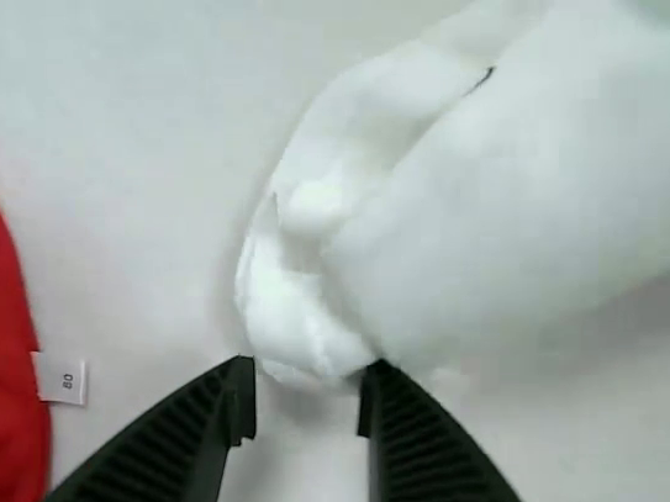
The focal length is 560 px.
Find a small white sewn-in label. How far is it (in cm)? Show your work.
Location: (58, 375)
Edges: (36, 375), (86, 382)
Size in pixels = √((86 - 36)² + (382 - 375)²) = 50 px
Real size ≈ 1.6 cm
Depth = focal length · real size / size in pixels = 560 · 1.6 / 50 = 17.9 cm
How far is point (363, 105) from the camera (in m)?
0.128
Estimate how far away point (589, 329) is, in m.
0.132
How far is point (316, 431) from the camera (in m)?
0.153
